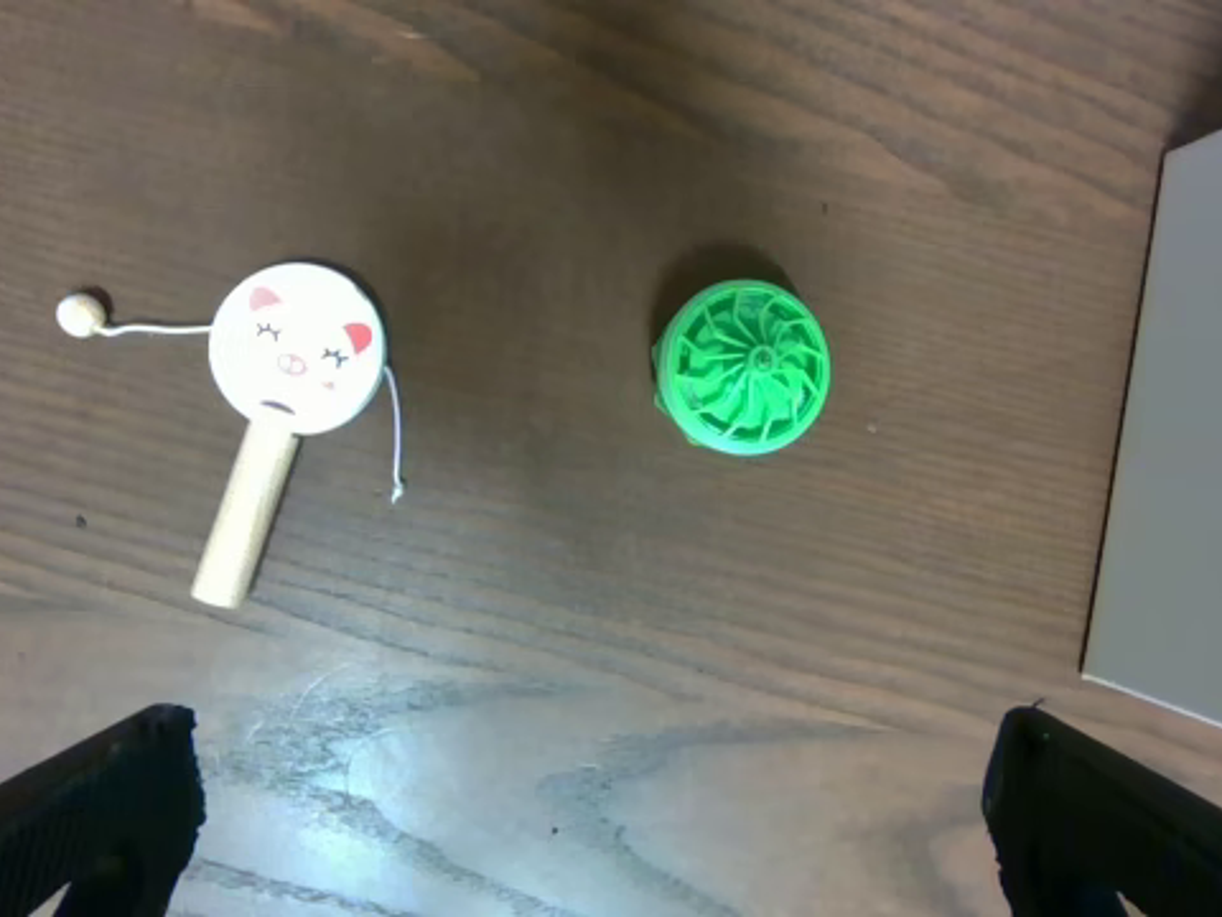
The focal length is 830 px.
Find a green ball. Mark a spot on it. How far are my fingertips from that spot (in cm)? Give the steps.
Where the fingertips would meet: at (573, 753), depth: about 9.5 cm
Green ball: at (742, 352), depth: about 24.0 cm
Forward = object depth - fingertip depth = 24.0 - 9.5 = 14.5 cm
Right of the fingertips: about 4.7 cm
Down from the fingertips: about -6.5 cm
Total distance = sqrt(forward^2 + right^2 + down^2) = sqrt(14.5^2 + 4.7^2 + (-6.5)^2) = 16.6 cm
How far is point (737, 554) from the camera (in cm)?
26.9
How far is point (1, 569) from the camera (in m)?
0.241
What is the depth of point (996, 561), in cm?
28.1
